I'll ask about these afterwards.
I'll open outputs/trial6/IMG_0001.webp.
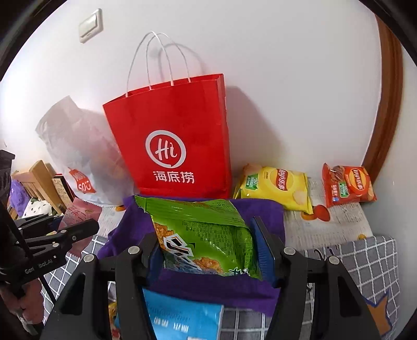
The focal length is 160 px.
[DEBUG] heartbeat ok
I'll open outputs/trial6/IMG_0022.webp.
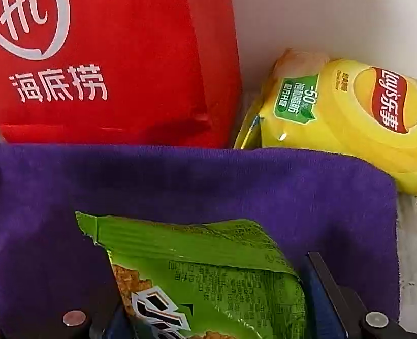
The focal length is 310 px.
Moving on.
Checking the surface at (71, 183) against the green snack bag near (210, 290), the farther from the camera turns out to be the surface at (71, 183).
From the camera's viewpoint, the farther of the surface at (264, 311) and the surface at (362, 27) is the surface at (362, 27).
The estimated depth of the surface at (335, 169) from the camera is 0.182 m.
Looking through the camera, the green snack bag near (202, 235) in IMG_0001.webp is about 0.082 m away.
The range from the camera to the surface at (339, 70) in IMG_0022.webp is 0.224 m.
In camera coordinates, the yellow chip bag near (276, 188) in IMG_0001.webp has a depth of 0.343 m.
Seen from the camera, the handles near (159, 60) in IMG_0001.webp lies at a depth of 0.269 m.
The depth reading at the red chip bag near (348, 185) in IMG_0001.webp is 0.313 m.
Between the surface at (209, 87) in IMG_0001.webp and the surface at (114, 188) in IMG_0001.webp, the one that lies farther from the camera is the surface at (114, 188) in IMG_0001.webp.
